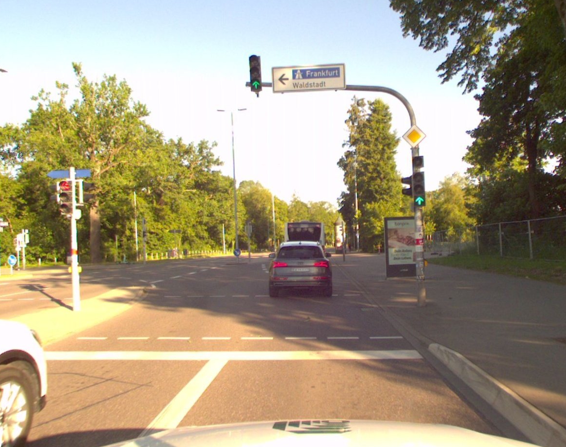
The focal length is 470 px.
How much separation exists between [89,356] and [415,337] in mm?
4992

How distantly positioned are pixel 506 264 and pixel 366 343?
15.6 meters

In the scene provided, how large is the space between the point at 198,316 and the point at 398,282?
886 centimetres

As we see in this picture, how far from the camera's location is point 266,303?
1246 centimetres

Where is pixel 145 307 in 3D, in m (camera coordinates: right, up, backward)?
(-3.45, -2.10, -11.98)

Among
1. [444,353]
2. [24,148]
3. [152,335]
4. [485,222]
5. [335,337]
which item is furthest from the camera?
[24,148]

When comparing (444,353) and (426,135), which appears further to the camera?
(426,135)

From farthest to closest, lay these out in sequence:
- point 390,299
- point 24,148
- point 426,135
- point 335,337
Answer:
point 24,148 → point 390,299 → point 426,135 → point 335,337

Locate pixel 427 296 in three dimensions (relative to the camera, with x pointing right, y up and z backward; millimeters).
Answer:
(3917, -1958, -12436)

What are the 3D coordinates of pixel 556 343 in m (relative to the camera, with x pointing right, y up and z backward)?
(3.57, -1.54, -5.91)

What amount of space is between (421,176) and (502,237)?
16248 mm

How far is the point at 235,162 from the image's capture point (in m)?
38.0

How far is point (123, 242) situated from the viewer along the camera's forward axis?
63429mm

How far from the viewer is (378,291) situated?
1454 cm

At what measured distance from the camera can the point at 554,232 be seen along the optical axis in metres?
22.9

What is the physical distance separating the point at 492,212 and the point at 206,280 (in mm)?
19694

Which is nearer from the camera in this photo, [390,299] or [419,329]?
[419,329]

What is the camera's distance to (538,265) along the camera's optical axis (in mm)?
17576

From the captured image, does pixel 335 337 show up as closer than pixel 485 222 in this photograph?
Yes

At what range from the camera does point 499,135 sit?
25081 mm

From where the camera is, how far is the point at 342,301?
12766 mm

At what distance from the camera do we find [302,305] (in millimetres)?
11855

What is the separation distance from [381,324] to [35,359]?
663 cm
